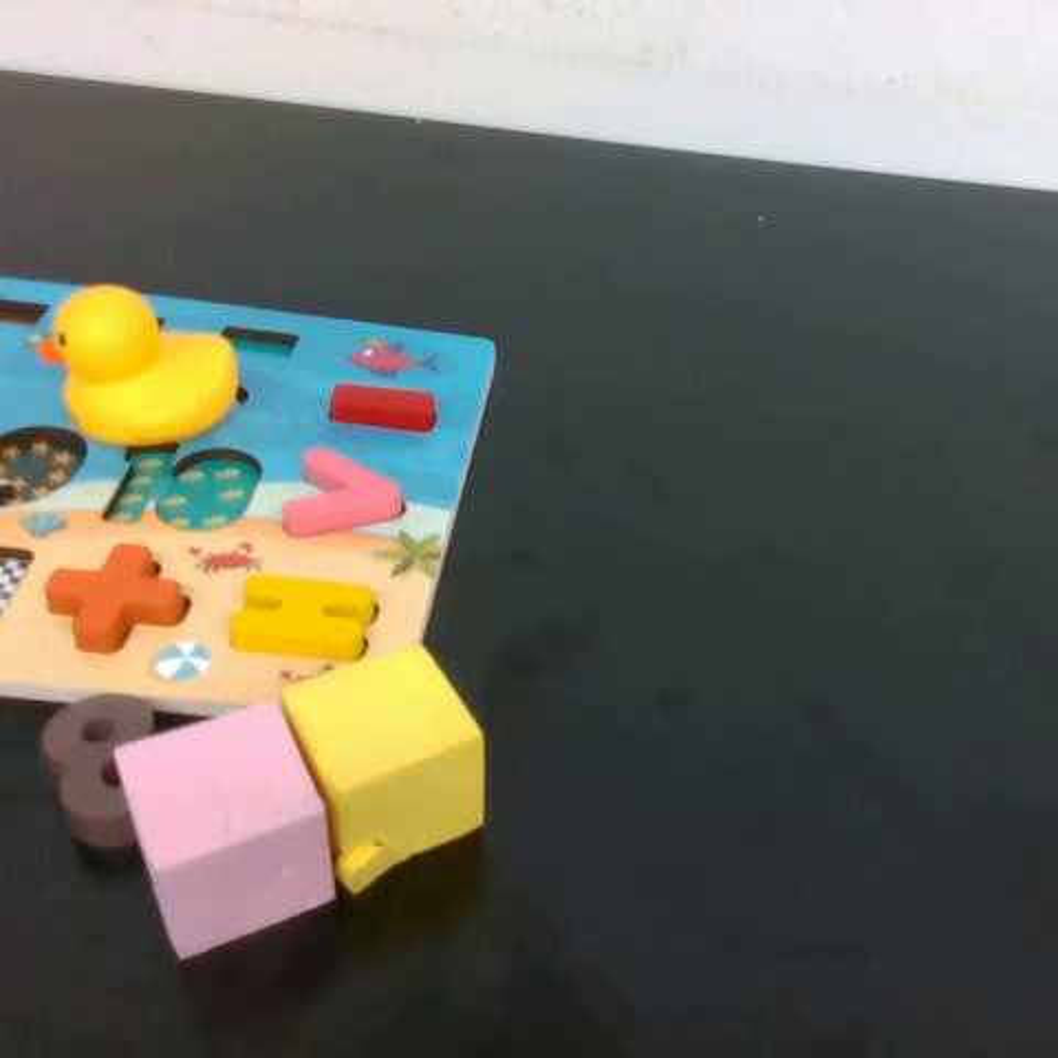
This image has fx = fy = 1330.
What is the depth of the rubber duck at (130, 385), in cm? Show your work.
Actual span ≈ 3.7 cm
Endpoints: (100, 442), (160, 329)
Span in pixels = √((160 - 100)² + (442 - 329)²) = 128 px
Depth = focal length · actual span / span in pixels = 1330 · 3.7 / 128 = 38.4 cm
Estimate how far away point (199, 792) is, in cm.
28.1
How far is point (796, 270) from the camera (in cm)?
53.3
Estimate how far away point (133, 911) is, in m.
0.300
